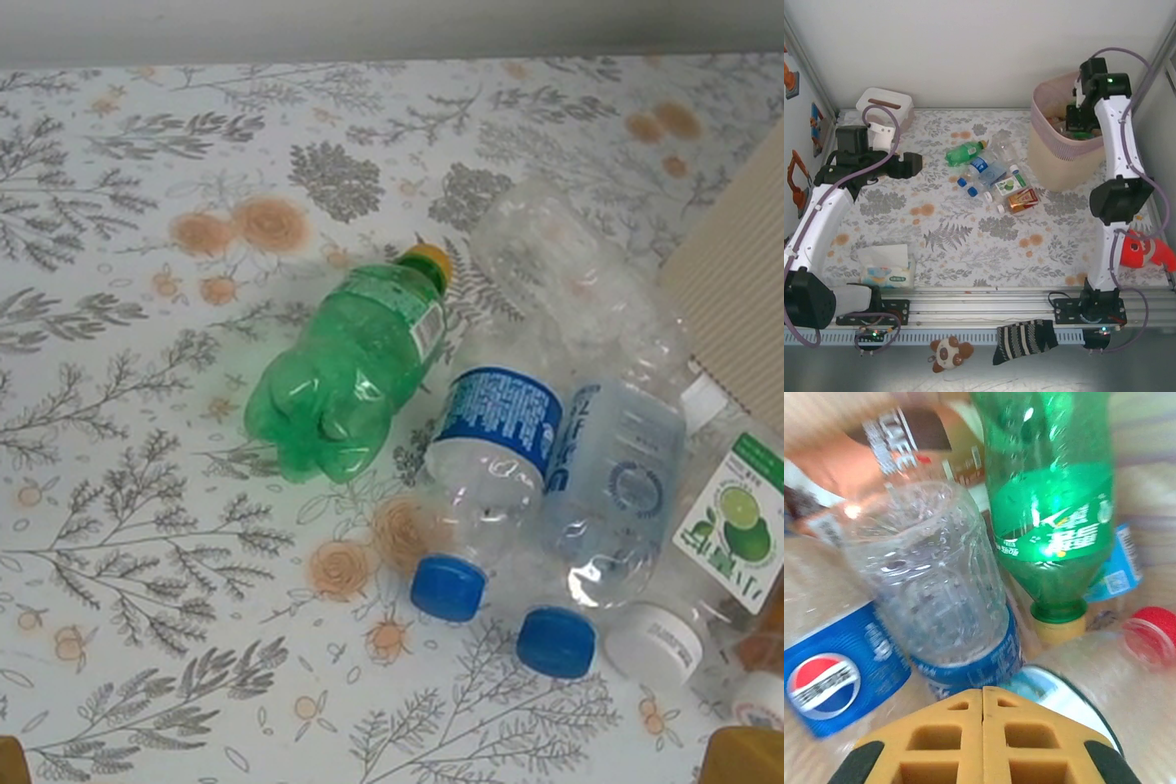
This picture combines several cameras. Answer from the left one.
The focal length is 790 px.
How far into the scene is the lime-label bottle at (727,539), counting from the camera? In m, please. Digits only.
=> 0.378
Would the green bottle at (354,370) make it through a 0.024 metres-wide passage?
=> Nope.
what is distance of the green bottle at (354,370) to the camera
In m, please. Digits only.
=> 0.330
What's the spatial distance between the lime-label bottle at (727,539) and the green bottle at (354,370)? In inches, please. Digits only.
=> 7.9
